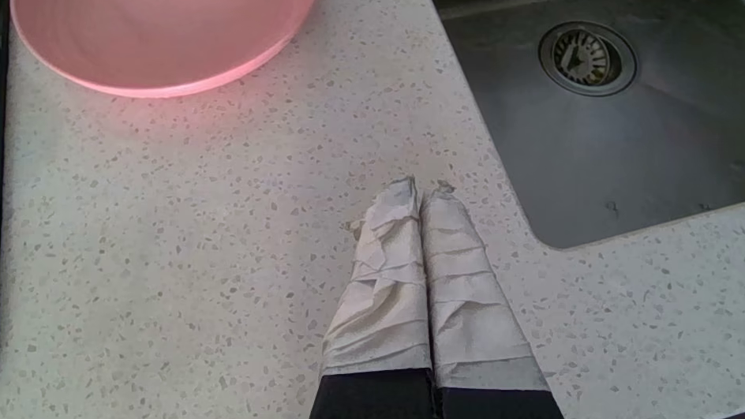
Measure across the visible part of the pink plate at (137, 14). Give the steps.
Real size ≈ 18.8 cm
Edges: (13, 14), (308, 14)
Size in pixels = 308 − 13 = 295 px
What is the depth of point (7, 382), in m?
0.250
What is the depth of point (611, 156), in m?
0.560
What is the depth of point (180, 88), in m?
0.297
